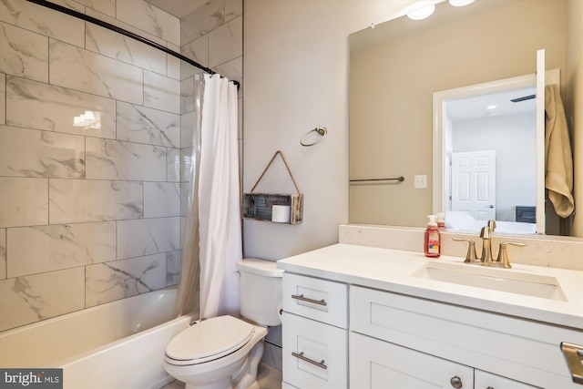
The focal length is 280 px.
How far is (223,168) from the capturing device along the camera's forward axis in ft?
5.95

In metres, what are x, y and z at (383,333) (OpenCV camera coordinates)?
(0.29, 0.44, 0.88)

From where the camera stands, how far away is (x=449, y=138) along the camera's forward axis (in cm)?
128

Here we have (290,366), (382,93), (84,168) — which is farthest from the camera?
(84,168)

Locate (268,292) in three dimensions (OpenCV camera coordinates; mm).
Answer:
(-128, 543, 1559)

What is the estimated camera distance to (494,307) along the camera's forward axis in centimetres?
72

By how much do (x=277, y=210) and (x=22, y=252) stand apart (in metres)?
1.52

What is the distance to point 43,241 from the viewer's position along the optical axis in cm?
174

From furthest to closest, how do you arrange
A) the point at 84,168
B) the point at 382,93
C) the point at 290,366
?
the point at 84,168
the point at 382,93
the point at 290,366

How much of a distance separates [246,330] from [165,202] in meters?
1.40

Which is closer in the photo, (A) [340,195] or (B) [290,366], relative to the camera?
(B) [290,366]

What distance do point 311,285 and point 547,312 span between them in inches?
25.5

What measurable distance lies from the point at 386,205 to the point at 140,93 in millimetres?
2017

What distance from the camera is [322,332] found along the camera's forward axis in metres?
1.01

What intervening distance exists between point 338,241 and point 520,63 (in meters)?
1.11

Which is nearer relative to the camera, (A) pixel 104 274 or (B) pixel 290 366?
(B) pixel 290 366

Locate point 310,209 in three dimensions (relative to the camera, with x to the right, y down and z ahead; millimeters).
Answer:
(111, 87, 1682)

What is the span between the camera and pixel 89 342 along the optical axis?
1.81 metres

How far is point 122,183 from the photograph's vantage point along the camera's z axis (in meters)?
2.11

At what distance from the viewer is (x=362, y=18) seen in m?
1.49

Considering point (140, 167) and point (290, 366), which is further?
point (140, 167)

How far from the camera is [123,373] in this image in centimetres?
143

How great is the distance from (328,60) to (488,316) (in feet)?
4.65
